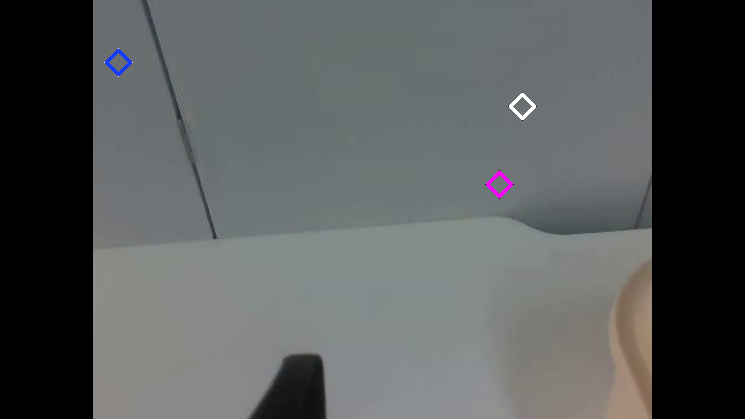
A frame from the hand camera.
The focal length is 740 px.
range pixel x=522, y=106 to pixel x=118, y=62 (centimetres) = 31
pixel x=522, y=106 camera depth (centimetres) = 60
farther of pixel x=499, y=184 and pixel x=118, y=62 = pixel x=499, y=184
